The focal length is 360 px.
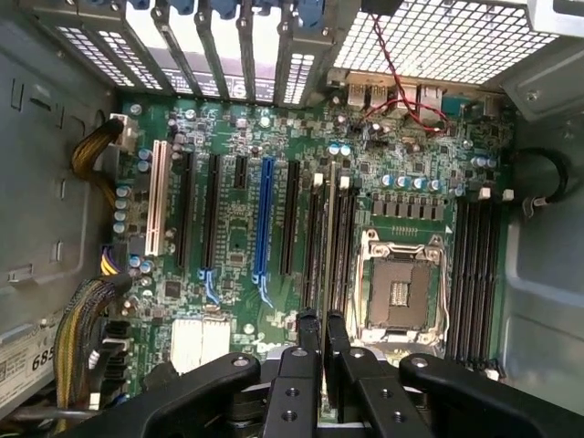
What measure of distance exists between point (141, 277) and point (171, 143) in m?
0.107

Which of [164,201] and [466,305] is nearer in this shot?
[164,201]

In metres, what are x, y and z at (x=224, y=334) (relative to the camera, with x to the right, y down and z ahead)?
(-0.052, 0.086, 0.276)

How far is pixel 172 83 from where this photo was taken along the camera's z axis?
0.834 feet

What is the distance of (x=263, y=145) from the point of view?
286mm

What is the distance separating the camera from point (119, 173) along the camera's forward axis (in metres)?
0.277

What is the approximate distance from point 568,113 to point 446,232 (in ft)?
0.381

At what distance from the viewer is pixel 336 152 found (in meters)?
0.282

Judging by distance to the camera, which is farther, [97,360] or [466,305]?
[466,305]

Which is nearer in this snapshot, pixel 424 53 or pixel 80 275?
pixel 424 53

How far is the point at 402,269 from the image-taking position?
29.4 cm

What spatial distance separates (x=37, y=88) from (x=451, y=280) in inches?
12.35

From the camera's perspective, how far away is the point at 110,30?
0.181m

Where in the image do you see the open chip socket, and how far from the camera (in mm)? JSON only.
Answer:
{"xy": [398, 291], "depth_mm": 295}

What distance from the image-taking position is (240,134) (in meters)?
0.285

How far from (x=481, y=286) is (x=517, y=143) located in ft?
0.409

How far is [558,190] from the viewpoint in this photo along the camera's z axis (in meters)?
0.254

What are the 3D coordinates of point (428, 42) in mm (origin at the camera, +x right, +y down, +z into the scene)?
(79, -105, 206)
